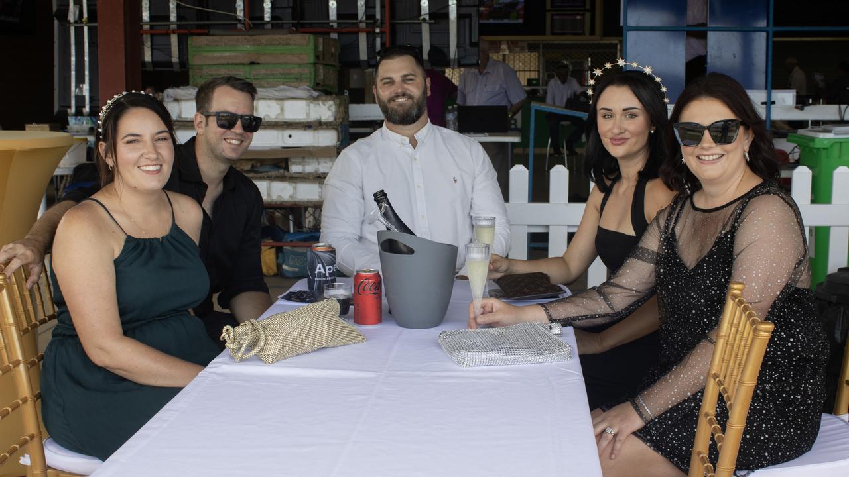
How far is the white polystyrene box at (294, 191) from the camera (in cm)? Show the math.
Edge pixels: (267, 191), (321, 190)
Physical size ≈ 39.6 cm
Size in pixels = sqrt((321 - 267)^2 + (191 - 190)^2) = 54 px
Focal length ≈ 780 px
Distance from the camera = focal length * physical size / size in pixels = 780 * 39.6 / 54 = 572.0 cm
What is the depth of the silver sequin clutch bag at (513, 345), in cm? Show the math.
Edge pixels: (443, 350), (565, 341)
Physical size ≈ 27.0 cm
Size in pixels = sqrt((565 - 443)^2 + (350 - 341)^2) = 122 px
Distance from the camera = focal length * physical size / size in pixels = 780 * 27.0 / 122 = 172.6 cm
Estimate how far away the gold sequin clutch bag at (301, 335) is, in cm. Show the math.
Edge pixels: (226, 348), (345, 320)
Physical size ≈ 27.5 cm
Size in pixels = sqrt((345 - 226)^2 + (348 - 320)^2) = 122 px
Distance from the camera = focal length * physical size / size in pixels = 780 * 27.5 / 122 = 175.8 cm
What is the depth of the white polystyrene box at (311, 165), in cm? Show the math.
Edge pixels: (287, 165), (332, 164)
Physical size ≈ 32.7 cm
Size in pixels = sqrt((332 - 287)^2 + (165 - 164)^2) = 45 px
Distance from the camera = focal length * physical size / size in pixels = 780 * 32.7 / 45 = 566.8 cm
